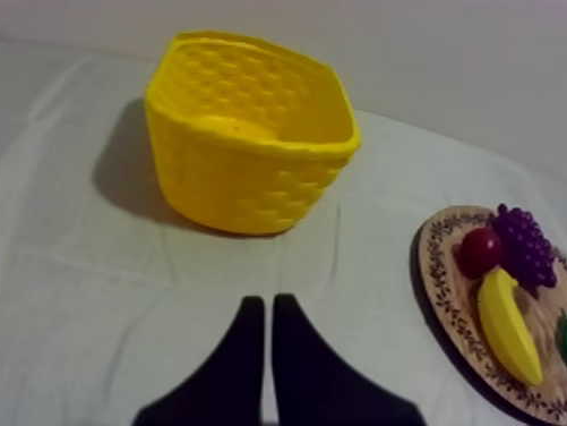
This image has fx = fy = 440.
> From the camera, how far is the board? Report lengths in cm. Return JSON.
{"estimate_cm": 41.1}
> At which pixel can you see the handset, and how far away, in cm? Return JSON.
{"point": null, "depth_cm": null}
